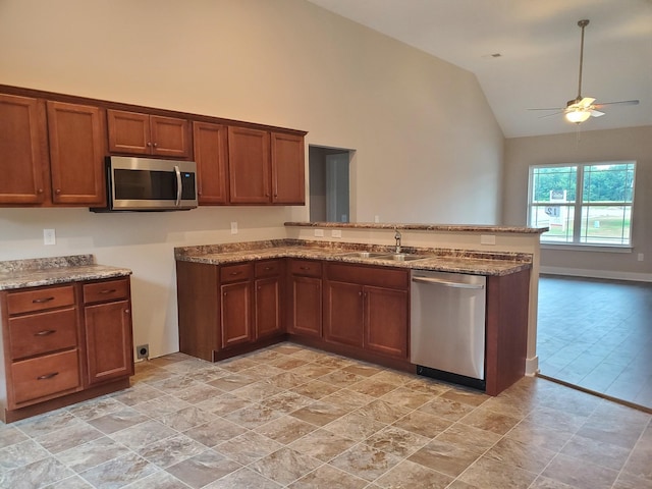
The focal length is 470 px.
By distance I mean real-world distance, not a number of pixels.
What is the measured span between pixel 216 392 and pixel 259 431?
705 millimetres

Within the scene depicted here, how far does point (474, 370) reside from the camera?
332 centimetres

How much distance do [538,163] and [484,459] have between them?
8.11 m

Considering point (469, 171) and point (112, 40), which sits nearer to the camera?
point (112, 40)

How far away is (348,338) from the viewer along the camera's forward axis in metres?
4.06

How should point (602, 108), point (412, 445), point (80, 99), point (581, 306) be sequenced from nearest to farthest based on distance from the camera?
1. point (412, 445)
2. point (80, 99)
3. point (581, 306)
4. point (602, 108)

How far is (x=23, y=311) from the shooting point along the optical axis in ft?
9.41

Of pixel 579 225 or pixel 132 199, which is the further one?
pixel 579 225

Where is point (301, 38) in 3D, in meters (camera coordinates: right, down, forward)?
(-0.28, -2.29, 5.21)

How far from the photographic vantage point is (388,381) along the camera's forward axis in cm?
357

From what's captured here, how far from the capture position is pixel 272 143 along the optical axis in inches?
182

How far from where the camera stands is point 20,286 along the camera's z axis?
2.83m

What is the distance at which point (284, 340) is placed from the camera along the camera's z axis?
464 centimetres

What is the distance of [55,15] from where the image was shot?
3.36m

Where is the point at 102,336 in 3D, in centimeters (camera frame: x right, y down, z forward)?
(-155, 64, 325)

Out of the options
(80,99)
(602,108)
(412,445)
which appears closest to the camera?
(412,445)

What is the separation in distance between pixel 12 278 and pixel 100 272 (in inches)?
19.9

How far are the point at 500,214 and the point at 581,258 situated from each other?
5.58 ft

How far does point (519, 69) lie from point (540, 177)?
99.7 inches

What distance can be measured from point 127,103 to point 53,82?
0.53 meters

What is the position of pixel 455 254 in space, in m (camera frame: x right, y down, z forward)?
(1.09, 0.08, 3.93)

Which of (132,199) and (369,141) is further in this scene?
(369,141)

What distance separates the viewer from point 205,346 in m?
4.05
